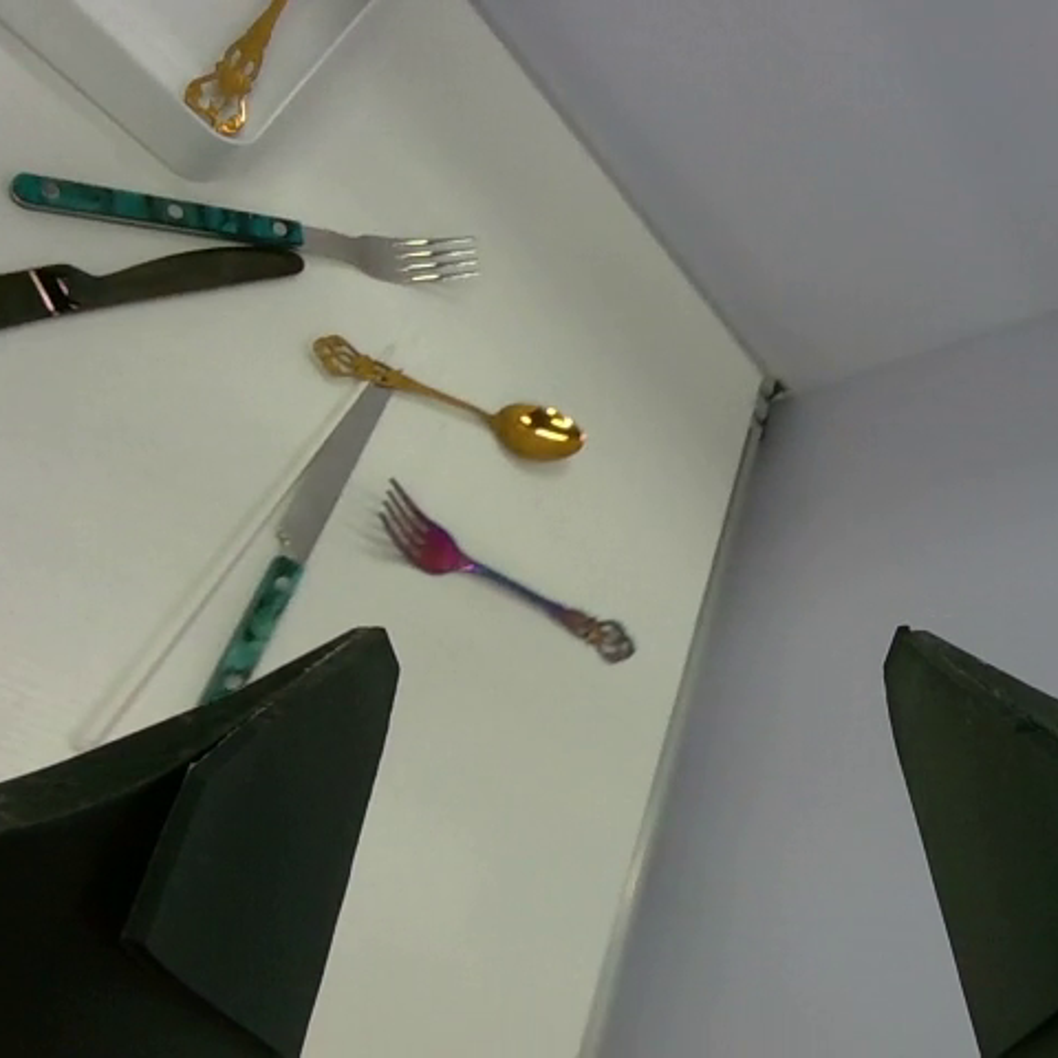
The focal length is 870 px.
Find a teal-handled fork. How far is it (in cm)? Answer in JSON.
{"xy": [223, 223], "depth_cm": 37.6}
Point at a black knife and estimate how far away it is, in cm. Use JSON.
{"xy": [115, 283], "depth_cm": 34.1}
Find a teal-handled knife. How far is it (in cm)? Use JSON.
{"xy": [298, 552], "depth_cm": 38.3}
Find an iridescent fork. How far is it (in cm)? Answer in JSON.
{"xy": [488, 576], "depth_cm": 45.9}
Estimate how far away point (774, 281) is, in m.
0.67
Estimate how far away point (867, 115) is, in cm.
54.9
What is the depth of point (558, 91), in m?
0.59
